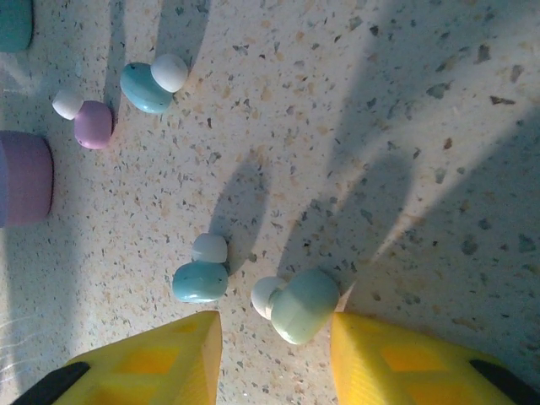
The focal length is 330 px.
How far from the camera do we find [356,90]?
0.268ft

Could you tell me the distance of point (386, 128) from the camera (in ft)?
0.258

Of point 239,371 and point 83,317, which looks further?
point 83,317

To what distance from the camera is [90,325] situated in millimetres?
194

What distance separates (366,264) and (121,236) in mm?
122

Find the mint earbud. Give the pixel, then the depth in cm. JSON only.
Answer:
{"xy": [304, 305], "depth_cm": 8.7}

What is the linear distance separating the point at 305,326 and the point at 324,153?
47 mm

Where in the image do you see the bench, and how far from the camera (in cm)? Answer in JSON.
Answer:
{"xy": [405, 126], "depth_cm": 7.6}

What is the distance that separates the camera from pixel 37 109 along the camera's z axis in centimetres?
20.3

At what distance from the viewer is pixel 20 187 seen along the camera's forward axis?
184mm

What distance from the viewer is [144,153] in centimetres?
13.9

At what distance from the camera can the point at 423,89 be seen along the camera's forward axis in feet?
0.238

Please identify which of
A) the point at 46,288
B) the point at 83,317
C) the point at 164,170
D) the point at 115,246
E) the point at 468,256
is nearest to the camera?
the point at 468,256

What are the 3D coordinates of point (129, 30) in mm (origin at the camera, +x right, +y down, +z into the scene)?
(-59, -73, 136)

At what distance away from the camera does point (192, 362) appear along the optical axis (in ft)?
0.215

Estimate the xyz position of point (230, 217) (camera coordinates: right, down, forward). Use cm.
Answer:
(-1.4, 0.4, 11.3)

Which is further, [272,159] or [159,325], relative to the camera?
[159,325]

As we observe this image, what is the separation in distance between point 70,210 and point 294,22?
0.551 feet

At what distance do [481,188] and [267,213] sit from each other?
0.188 ft
